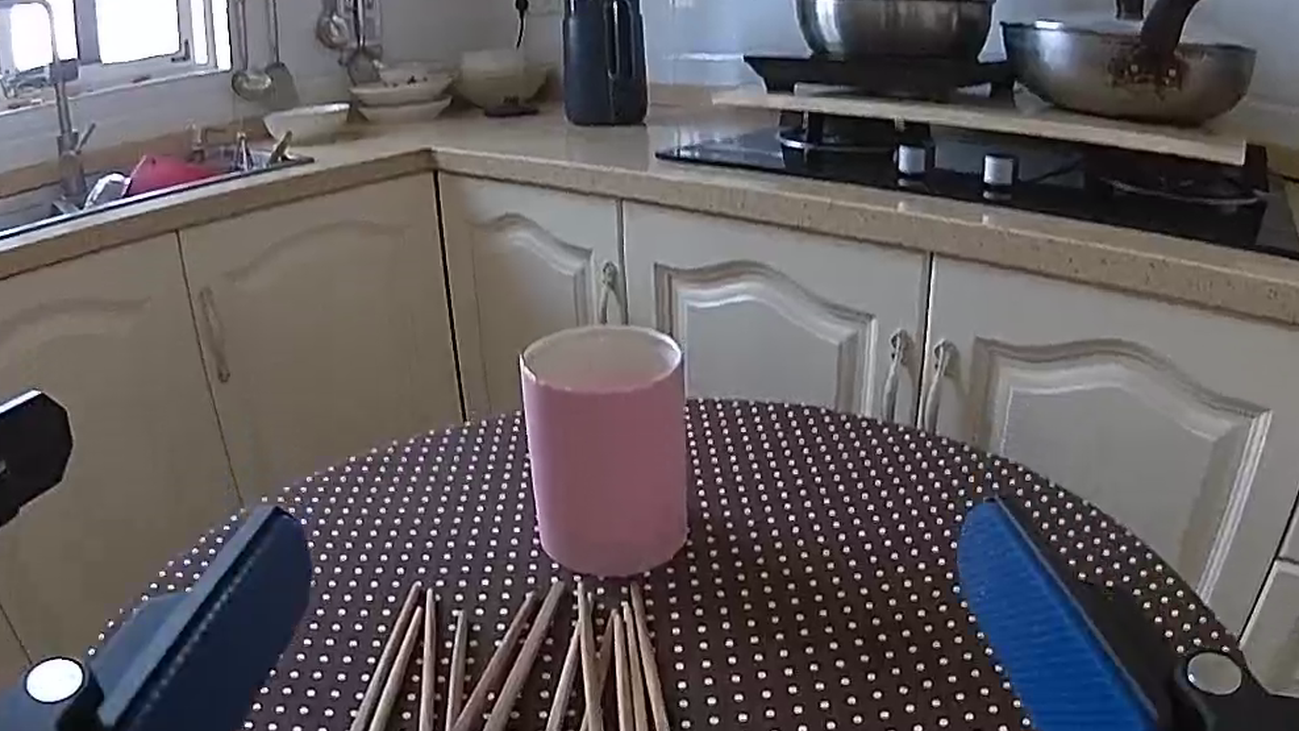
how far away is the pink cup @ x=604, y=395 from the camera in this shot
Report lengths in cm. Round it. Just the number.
39
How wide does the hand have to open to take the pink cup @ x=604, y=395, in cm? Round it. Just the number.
8
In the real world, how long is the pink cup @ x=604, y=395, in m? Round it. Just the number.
0.14
